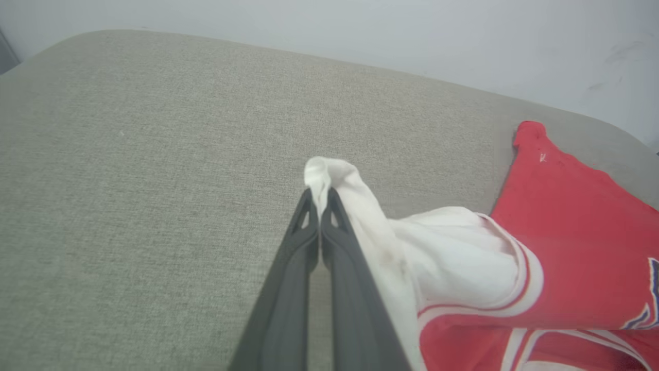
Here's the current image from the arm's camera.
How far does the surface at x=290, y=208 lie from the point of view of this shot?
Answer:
About 19.5 cm from the camera.
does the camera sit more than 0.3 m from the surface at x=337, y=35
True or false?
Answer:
true
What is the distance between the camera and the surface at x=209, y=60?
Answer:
33.1 cm or so.
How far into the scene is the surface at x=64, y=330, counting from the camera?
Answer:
12.9 cm from the camera.
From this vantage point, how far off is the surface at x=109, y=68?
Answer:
Depth: 27.9 cm.
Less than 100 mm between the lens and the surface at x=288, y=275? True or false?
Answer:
true
